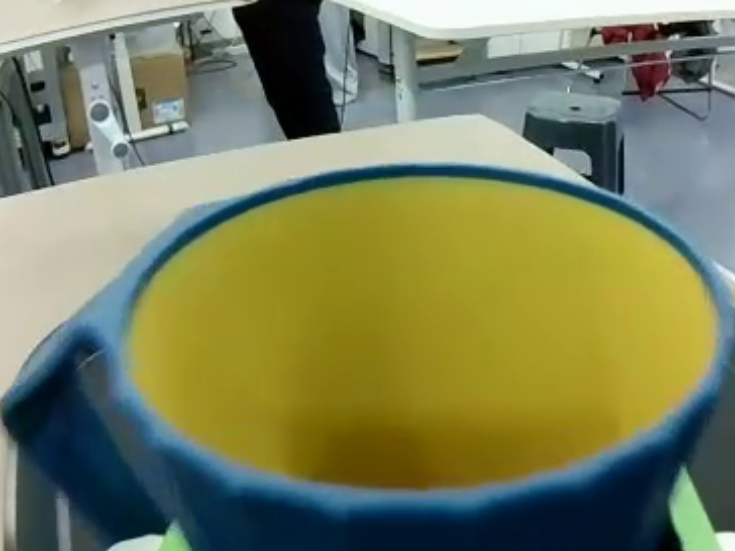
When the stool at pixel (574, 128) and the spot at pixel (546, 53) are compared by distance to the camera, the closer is the stool at pixel (574, 128).
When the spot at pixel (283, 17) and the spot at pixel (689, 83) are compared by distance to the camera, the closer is the spot at pixel (283, 17).
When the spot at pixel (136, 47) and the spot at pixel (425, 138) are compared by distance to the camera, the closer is the spot at pixel (425, 138).
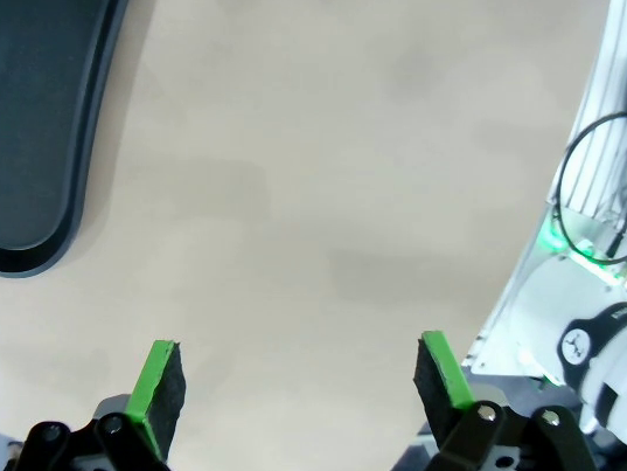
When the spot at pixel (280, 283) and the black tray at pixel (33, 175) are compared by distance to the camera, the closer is the black tray at pixel (33, 175).
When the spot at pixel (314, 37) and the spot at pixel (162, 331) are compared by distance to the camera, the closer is the spot at pixel (314, 37).
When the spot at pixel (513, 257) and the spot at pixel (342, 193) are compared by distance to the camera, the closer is the spot at pixel (342, 193).
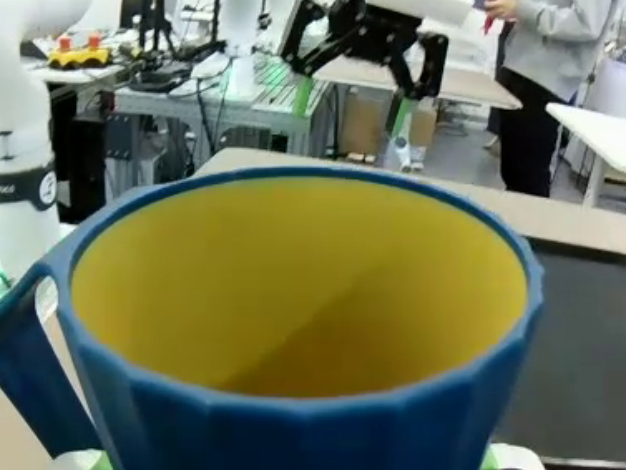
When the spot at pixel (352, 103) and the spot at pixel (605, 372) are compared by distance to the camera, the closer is the spot at pixel (605, 372).
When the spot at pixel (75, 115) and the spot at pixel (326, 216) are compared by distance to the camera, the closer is the spot at pixel (326, 216).
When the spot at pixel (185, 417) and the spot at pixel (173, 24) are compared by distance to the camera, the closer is the spot at pixel (185, 417).
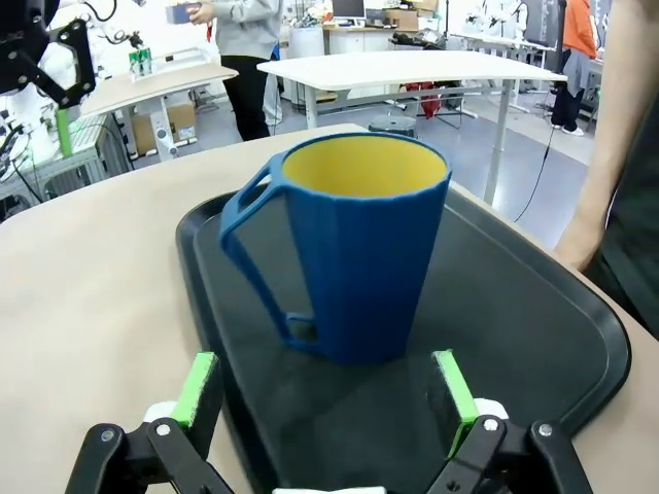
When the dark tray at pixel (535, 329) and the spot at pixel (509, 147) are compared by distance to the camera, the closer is the dark tray at pixel (535, 329).
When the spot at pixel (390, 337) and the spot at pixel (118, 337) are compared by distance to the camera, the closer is the spot at pixel (390, 337).
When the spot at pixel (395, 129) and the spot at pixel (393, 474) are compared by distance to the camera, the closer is the spot at pixel (393, 474).
